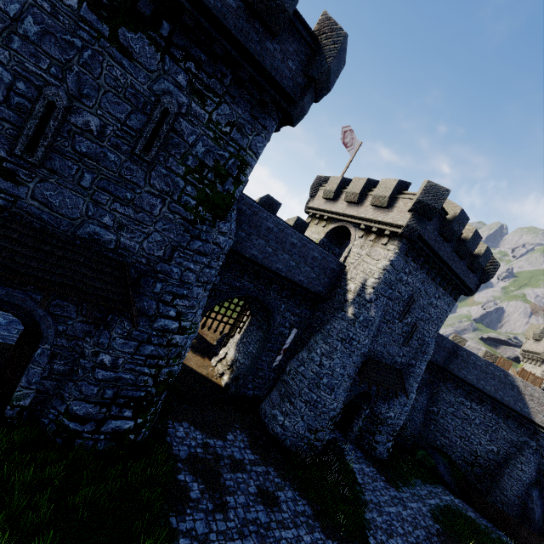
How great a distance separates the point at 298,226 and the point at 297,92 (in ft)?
37.1

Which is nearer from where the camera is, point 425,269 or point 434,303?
point 425,269

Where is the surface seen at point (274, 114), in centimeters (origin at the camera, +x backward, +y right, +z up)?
(-1005, 8, 582)

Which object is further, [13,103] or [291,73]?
[291,73]

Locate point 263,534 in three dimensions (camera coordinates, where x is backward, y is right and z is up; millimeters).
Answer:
(-10055, -330, -9693)

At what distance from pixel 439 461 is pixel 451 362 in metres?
8.56

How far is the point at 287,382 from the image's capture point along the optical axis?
17.2 meters

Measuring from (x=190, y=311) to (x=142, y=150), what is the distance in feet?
19.0

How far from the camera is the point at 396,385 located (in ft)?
63.1

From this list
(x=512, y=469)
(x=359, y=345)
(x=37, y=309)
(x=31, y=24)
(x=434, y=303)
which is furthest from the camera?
(x=512, y=469)

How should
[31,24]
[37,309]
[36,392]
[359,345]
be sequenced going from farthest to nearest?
[359,345]
[36,392]
[37,309]
[31,24]

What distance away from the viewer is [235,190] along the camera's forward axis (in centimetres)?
1029

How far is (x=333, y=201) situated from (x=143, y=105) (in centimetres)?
1575

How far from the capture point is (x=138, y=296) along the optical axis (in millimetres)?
9625

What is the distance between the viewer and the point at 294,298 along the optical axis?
17688mm

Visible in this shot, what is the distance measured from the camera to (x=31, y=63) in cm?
683

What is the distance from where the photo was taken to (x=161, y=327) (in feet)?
32.6

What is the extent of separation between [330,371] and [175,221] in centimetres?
1193

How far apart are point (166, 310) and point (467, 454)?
96.5 feet

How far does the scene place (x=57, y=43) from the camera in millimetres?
6934

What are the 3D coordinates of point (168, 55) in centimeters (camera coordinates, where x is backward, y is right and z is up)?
(-806, -306, 641)

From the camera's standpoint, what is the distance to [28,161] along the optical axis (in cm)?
731

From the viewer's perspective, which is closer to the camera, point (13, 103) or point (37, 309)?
point (13, 103)
